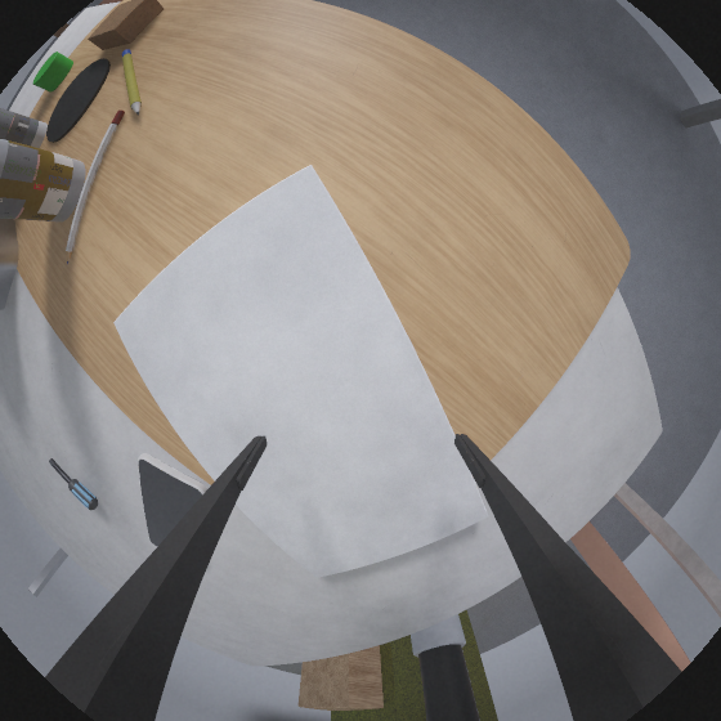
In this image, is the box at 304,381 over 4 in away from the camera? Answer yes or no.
yes
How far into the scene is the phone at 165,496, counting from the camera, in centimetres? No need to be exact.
17 cm
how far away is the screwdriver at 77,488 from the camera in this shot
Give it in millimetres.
176 mm
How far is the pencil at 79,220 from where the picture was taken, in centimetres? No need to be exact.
12 cm
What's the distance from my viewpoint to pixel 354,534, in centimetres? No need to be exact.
16 cm
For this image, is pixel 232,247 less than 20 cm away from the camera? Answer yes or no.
yes
